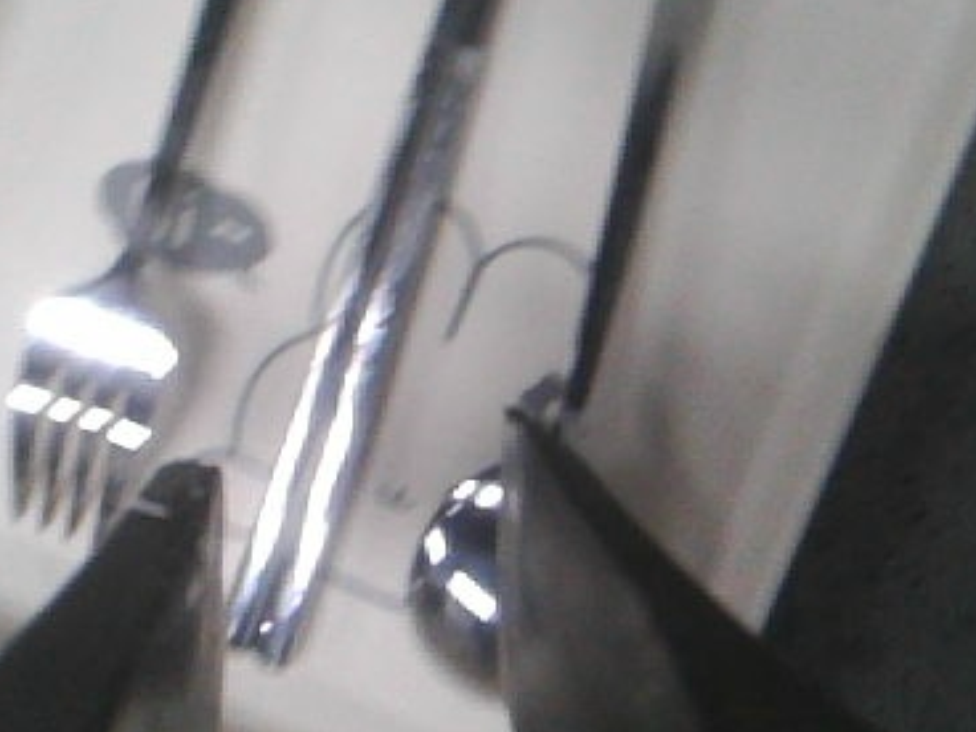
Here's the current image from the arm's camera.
To center on the spoon, the arm must translate right.
The gap from the gripper tips to the fork is around 12.3 cm.
Viewed through the wrist-mounted camera, the spoon is displaced vertically from the gripper's boresight by 0.4 cm up.
To be level with the chopsticks, the gripper must still advance 11.7 cm.
